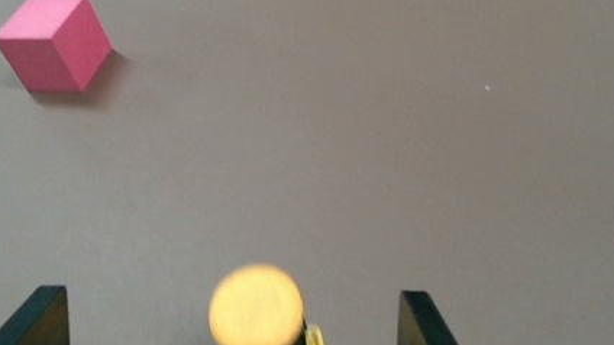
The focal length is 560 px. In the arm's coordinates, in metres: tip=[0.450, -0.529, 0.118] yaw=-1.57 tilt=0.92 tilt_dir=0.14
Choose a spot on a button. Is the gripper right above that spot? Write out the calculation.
Button: pixel (259, 323)
Where the gripper would land: below the image
Offset right in the image ≈ -0.003 m
Offset up in the image ≈ 0.023 m
Image right, in the arm's axes = (cos(yaw), sin(yaw)) = (cos(-1.57), sin(-1.57)) = (0.001, -1.000)
Image up, in the arm's axes = (-sin(yaw), cos(yaw)) = (1.000, 0.001)
Move = offset right * image right + offset up * image up = -0.003 * (0.001, -1.000) + 0.023 * (1.000, 0.001) = (0.023, 0.003) m
New position = tip + move = (0.450, -0.529) + (0.023, 0.003) = (0.473, -0.526) m
Distance to move = sqrt(0.023^2 + 0.003^2) = 0.023 m
Lined up (within 0.02 m)? 0.023 >= 0.02, so no
